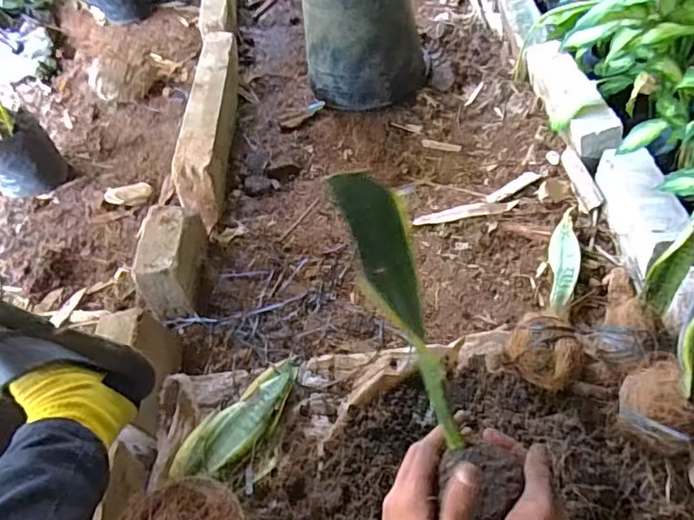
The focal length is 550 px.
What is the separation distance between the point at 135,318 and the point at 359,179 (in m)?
0.60

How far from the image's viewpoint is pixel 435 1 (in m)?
1.72

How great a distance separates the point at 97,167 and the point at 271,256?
587 millimetres

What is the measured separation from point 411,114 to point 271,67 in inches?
18.20

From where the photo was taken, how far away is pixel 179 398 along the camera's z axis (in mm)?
865

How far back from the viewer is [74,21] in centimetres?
190.3

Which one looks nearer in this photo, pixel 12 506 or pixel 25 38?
pixel 12 506

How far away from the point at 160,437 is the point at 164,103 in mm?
1026

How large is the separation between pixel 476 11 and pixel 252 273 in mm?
1112

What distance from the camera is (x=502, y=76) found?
1.42 m

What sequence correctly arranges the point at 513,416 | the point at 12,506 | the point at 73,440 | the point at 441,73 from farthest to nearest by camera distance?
the point at 441,73 > the point at 513,416 > the point at 73,440 > the point at 12,506

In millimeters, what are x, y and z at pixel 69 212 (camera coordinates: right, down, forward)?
(-635, -110, 1277)

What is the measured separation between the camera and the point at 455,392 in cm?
85.7

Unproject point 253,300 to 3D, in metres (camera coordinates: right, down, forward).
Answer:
(-0.172, 0.075, 1.028)

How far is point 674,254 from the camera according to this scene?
0.75 meters

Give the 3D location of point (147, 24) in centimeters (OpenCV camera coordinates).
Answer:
(-69.0, -81.8, 189.9)

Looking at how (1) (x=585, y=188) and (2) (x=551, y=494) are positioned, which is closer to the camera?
(2) (x=551, y=494)

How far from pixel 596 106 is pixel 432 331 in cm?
54.0

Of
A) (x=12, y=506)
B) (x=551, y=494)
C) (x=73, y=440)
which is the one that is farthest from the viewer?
(x=73, y=440)

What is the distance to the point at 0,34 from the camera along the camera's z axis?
1.71 metres

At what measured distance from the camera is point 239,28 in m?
1.79

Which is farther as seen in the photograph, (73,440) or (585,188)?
(585,188)

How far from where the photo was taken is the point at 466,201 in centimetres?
115.3
